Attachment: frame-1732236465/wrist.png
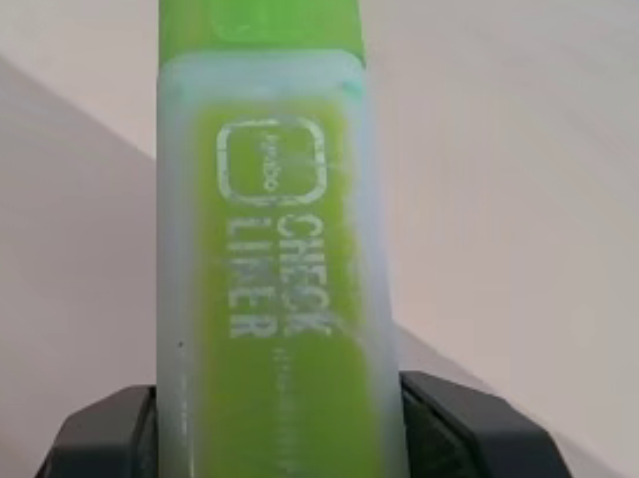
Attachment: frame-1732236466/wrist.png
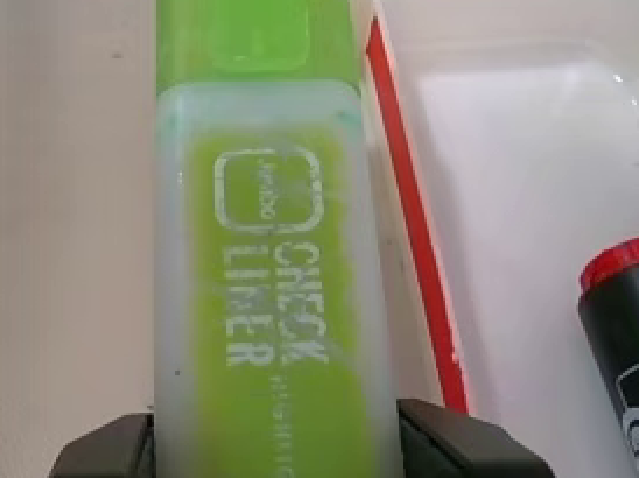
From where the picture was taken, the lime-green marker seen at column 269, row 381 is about 8.8cm away.
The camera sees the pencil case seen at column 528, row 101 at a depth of 17.6cm.
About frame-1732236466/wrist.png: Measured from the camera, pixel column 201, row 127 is 10.4cm away.
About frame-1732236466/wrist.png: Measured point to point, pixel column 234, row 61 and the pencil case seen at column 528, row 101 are 8.2cm apart.
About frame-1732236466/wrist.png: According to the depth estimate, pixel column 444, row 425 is 8.7cm from the camera.
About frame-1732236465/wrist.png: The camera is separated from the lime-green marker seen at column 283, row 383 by 8.5cm.
